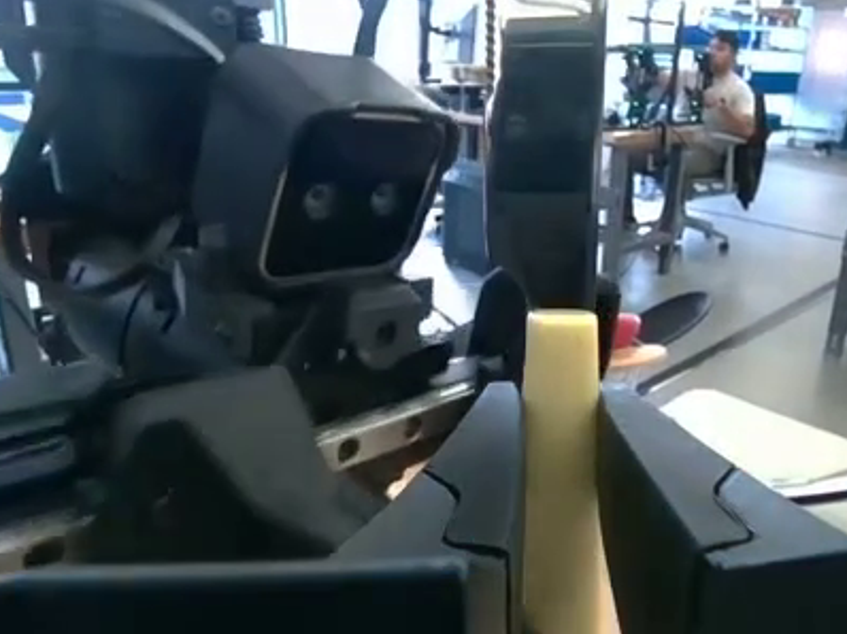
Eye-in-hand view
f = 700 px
- How far the fingers are from the cream handle at x=560, y=384, in centimetres? Just the number.
= 1.1
